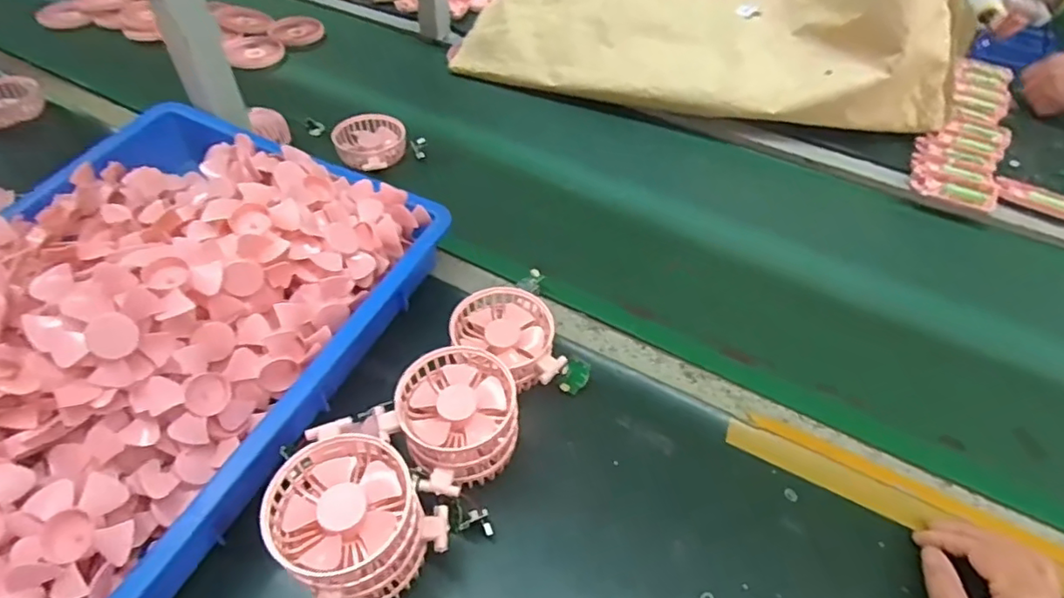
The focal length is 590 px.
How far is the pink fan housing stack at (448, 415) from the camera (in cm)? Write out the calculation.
Edges: (461, 346), (462, 486)
Physical size ≈ 11.2 cm
Size in pixels = √((462 − 461)² + (486 − 346)²) = 140 px
Distance = focal length × physical size / size in pixels = 590 × 11.2 / 140 = 47.2 cm
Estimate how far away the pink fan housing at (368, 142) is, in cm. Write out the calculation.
Edges: (330, 138), (407, 138)
Physical size ≈ 9.9 cm
Size in pixels = 407 − 330 = 77 px
Distance = focal length × physical size / size in pixels = 590 × 9.9 / 77 = 75.9 cm
